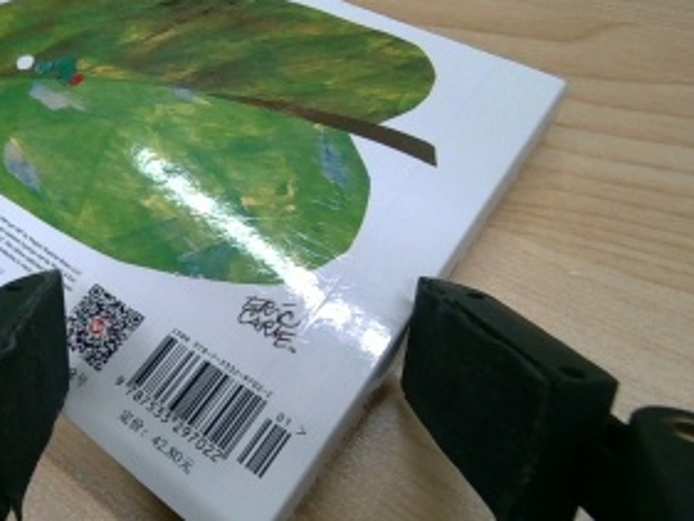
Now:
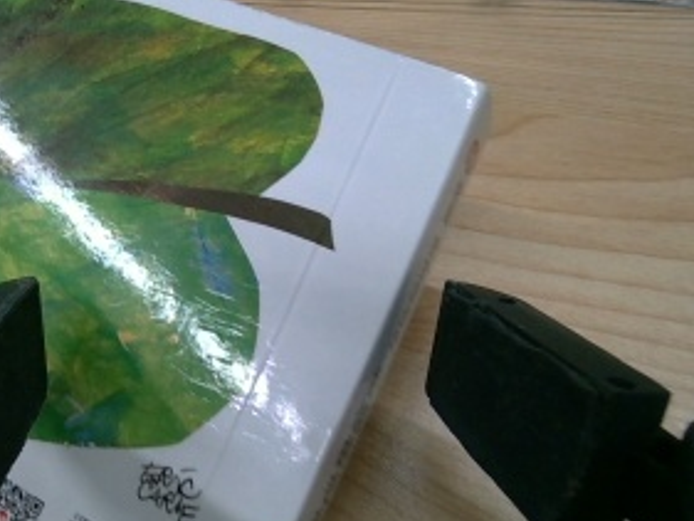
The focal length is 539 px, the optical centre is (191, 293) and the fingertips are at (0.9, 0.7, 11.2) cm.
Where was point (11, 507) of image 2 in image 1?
[109, 318]
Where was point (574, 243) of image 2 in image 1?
[653, 138]
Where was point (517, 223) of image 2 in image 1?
[596, 118]
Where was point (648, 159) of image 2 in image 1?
out of view
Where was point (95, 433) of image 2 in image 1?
[205, 268]
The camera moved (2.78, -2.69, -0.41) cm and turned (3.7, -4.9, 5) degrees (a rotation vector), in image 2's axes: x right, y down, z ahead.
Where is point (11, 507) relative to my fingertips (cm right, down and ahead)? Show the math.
In image 1: (109, 318)
Lens distortion: small
With the camera's turn undone = (109, 318) rotated by (-3.7, 4.9, -5) degrees = (159, 358)
Disparity in y = 358 − 507 = -149 px
Pixels from centre = 358 − 293 = 65 px
Depth = (focal length × move down − pixels from centre × move ahead) / disparity = (539 × (-2.69) − 65 × (-0.41)) / (-149) = (-1449.91 − (-26.65)) / (-149) = -1423.26 / (-149) = 9.6 cm
Right of the camera = (x − centre x) × depth / focal length = (11 − 191) × 9.6 / 539 = -3.2 cm
Down from the camera = (y − centre y) × depth / focal length = (507 − 293) × 9.6 / 539 = 3.8 cm
Offset = (right, down, depth) − fingertips = (-3.2, 3.8, 9.6) − (0.9, 0.7, 11.2) = (-4.1, 3.1, -1.6) cm
Would closing now pinch that exact spot? no
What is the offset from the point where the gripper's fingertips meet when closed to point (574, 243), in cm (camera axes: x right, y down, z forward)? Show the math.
In image 1: (653, 138)
Lens distortion: small
With the camera's turn undone = (653, 138) rotated by (-3.7, 4.9, -5) degrees = (714, 120)
Disparity in x = 714 − 574 = 140 px
Pixels from centre = 714 − 191 = 523 px
Depth = (focal length × move right − pixels from centre × move ahead) / disparity = (539 × 2.78 − 523 × (-0.41)) / 140 = (1498.42 − (-214.43)) / 140 = 1712.85 / 140 = 12.2 cm
Right of the camera = (x − centre x) × depth / focal length = (574 − 191) × 12.2 / 539 = 8.7 cm
Down from the camera = (y − centre y) × depth / focal length = (243 − 293) × 12.2 / 539 = -1.1 cm
Offset = (right, down, depth) − fingertips = (8.7, -1.1, 12.2) − (0.9, 0.7, 11.2) = (7.8, -1.8, 1.0) cm
Would closing now pinch that exact spot? no
